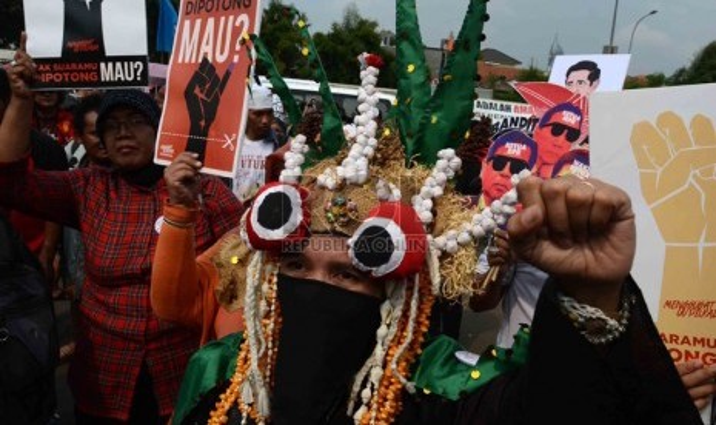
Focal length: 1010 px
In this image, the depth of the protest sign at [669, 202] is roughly 1.52 m.
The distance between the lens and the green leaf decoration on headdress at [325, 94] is 1.54 m.
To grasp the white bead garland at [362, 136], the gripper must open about 0.04 m.
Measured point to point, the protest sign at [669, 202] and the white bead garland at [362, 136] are 0.48 m apart.
